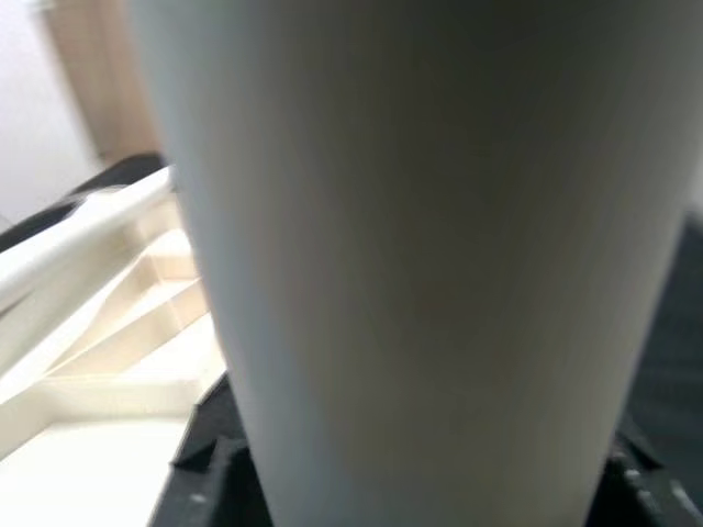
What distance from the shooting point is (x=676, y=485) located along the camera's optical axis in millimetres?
60

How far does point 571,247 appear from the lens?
0.046 meters

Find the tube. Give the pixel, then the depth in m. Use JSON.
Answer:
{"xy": [419, 251], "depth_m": 0.046}

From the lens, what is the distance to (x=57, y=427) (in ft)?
0.928

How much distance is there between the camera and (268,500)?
7.0cm

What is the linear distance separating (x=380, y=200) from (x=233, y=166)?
0.054 ft

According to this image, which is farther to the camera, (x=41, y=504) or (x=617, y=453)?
(x=41, y=504)

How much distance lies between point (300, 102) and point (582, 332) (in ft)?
0.132

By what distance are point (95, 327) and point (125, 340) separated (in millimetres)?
50

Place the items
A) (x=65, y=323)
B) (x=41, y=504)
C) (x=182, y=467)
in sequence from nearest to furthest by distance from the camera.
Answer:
(x=182, y=467) → (x=41, y=504) → (x=65, y=323)

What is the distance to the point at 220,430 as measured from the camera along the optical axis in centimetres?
6.9

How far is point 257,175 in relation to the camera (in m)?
0.047

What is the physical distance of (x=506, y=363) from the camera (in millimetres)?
52

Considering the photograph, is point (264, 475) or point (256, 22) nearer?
point (256, 22)

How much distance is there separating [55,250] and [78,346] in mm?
80

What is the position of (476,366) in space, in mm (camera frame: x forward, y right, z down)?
(52, 14, 12)

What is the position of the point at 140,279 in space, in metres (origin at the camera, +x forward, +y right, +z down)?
(0.417, -0.199, 0.017)

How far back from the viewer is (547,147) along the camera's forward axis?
4.3cm
